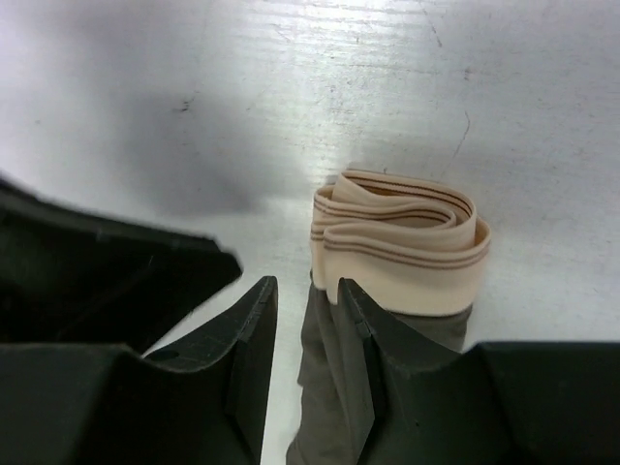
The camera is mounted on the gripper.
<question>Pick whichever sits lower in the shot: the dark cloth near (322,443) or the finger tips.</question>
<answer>the dark cloth near (322,443)</answer>
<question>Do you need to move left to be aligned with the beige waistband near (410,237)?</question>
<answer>no</answer>
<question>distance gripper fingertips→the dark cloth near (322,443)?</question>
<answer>about 16 centimeters</answer>
